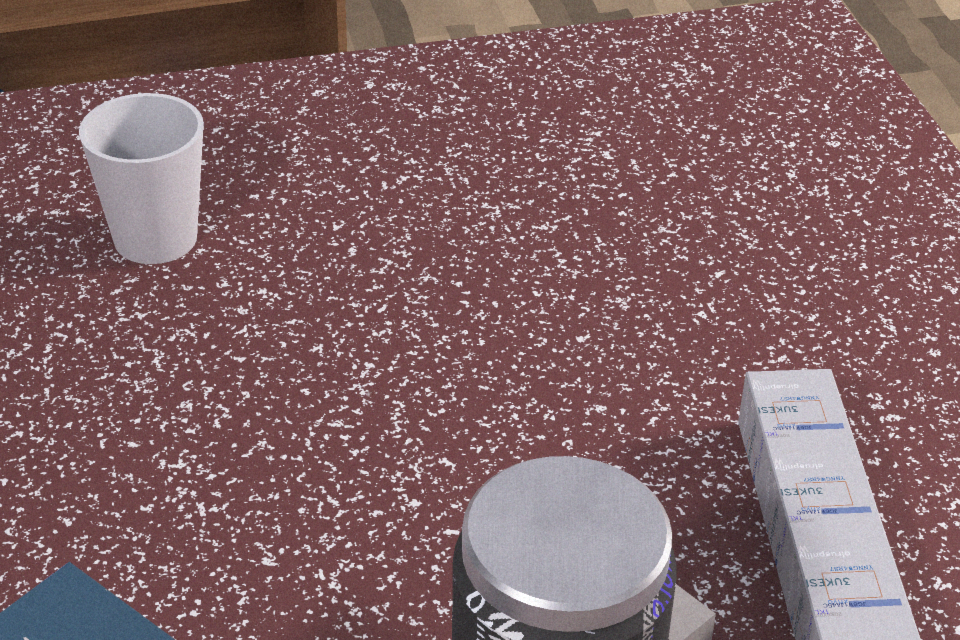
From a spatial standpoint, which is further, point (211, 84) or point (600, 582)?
point (211, 84)

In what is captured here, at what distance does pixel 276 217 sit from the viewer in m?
1.040

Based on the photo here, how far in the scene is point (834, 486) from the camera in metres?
0.830

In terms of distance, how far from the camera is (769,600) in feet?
2.703

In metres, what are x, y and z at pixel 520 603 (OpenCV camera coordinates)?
(0.014, 0.100, 0.625)

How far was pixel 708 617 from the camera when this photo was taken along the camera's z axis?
0.787m

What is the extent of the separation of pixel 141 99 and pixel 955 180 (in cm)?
48.7

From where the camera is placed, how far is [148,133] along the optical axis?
100.8 centimetres

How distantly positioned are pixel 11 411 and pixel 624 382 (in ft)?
1.042

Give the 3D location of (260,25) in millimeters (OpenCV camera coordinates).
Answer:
(-308, -413, 2493)

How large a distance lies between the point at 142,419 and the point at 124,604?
0.309m

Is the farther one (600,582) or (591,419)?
(591,419)

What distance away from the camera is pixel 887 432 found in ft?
2.988

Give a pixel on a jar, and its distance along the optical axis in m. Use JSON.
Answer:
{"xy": [563, 556], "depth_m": 0.637}

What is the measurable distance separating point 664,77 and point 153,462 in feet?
1.502

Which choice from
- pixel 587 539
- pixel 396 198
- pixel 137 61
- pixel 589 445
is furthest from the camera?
pixel 137 61

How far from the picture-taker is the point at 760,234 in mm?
1036

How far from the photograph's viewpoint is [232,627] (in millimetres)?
806
